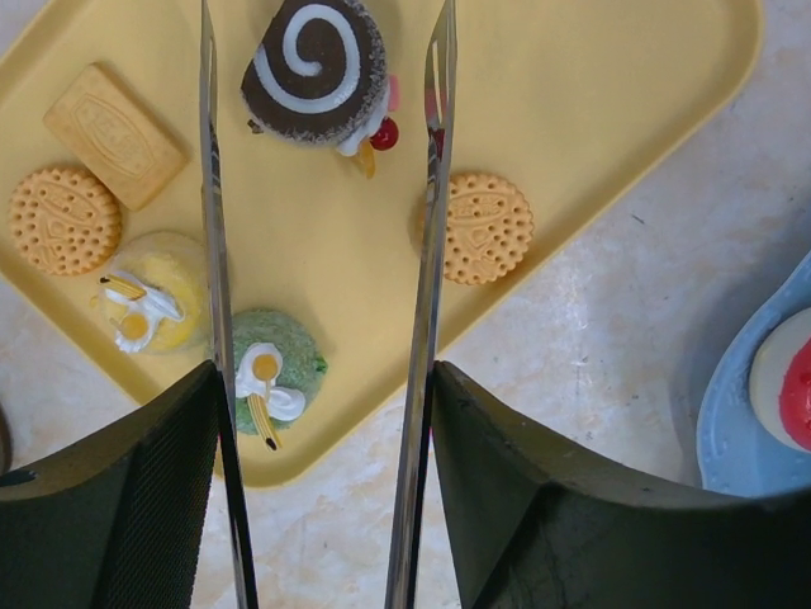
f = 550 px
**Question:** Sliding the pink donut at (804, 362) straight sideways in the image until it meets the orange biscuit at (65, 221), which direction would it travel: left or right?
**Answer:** left

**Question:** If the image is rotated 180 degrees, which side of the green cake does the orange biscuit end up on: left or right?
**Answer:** right

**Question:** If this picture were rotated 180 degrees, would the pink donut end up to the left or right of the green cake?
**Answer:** left

